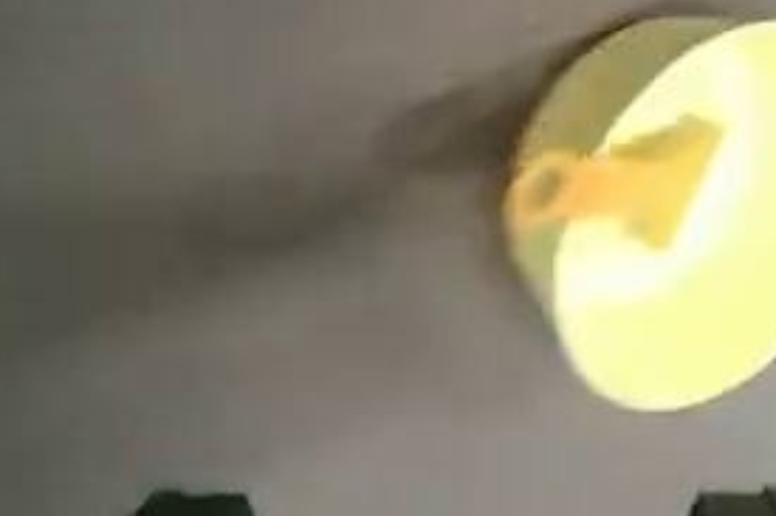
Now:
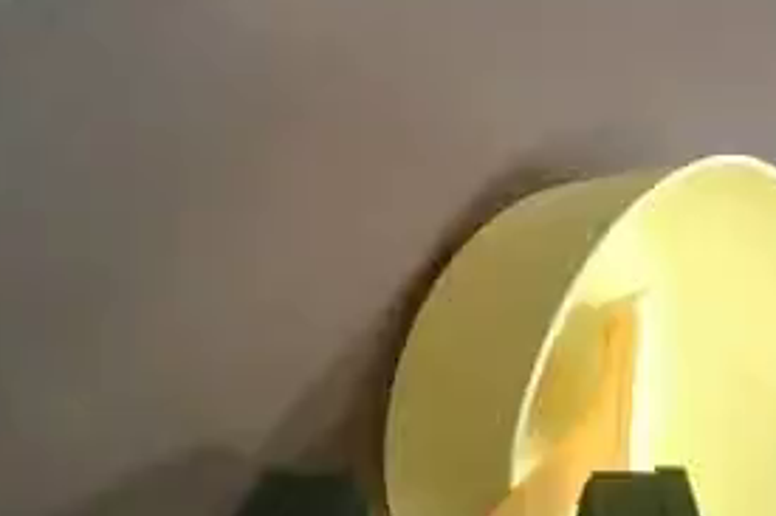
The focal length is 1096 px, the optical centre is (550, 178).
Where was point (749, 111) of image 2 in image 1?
out of view
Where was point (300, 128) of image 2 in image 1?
out of view
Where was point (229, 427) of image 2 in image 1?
[426, 74]
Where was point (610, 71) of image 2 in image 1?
out of view
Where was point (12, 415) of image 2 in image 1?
out of view
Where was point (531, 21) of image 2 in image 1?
out of view
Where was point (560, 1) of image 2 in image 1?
out of view
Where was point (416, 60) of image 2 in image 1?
out of view
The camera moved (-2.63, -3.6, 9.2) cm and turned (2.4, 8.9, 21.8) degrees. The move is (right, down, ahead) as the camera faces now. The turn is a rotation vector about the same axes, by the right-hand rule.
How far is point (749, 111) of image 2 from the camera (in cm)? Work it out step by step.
In image 1: out of view, so can't triangulate
Depth ≈ 30.3 cm
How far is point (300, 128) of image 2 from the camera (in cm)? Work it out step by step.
In image 1: out of view, so can't triangulate
Depth ≈ 19.2 cm
